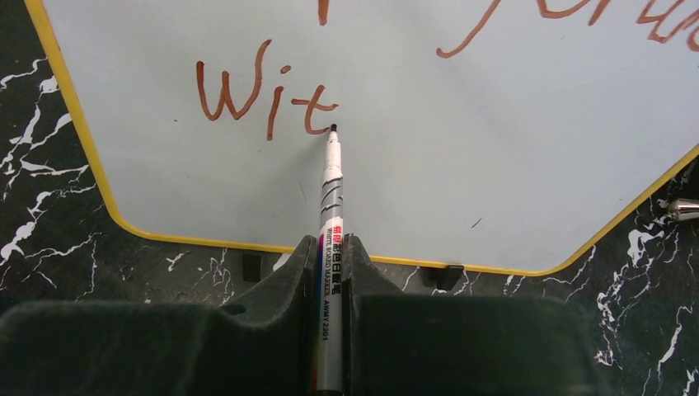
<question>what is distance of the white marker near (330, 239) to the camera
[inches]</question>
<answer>5.5 inches or so.</answer>
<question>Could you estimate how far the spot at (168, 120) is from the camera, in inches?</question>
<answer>Close to 7.2 inches.</answer>
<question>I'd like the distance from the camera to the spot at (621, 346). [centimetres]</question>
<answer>Somewhere near 35.8 centimetres.</answer>
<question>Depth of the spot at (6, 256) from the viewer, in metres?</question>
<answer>0.247 metres or so.</answer>
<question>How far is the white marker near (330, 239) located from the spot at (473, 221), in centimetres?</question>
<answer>14.9 centimetres or so.</answer>
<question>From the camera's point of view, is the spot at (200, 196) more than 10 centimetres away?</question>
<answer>yes</answer>
